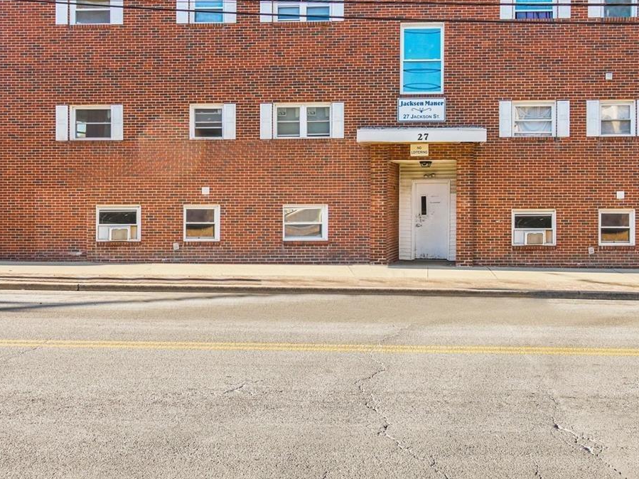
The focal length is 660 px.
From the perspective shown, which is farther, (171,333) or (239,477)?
(171,333)

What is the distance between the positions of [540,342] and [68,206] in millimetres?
14453

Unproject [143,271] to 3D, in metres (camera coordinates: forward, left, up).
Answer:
(15.60, 3.96, -0.72)

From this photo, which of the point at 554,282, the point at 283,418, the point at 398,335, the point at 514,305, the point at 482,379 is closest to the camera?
the point at 283,418

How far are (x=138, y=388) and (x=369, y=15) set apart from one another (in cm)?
1319

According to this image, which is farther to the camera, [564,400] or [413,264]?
[413,264]

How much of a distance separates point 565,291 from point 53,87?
46.9 ft

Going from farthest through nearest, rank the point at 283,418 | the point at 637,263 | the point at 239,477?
the point at 637,263, the point at 283,418, the point at 239,477

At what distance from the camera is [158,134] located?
18.0m

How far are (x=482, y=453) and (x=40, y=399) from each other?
144 inches

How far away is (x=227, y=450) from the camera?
4533 millimetres

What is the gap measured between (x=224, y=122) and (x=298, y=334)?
1038 cm

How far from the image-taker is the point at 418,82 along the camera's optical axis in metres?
16.8

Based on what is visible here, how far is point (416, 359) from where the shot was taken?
693 cm

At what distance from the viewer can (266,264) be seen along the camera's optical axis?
17.4m

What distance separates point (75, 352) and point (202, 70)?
11.7m

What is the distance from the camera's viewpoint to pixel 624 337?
793 centimetres

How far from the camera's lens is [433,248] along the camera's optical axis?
60.3 feet

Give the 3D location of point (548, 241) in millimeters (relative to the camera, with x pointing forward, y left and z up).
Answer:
(16502, -5933, -71)

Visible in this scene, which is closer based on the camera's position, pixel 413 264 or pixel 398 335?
pixel 398 335

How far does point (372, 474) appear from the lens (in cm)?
409

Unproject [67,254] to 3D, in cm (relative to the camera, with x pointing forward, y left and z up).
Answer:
(1861, 671, -39)

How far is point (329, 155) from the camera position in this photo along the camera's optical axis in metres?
17.2
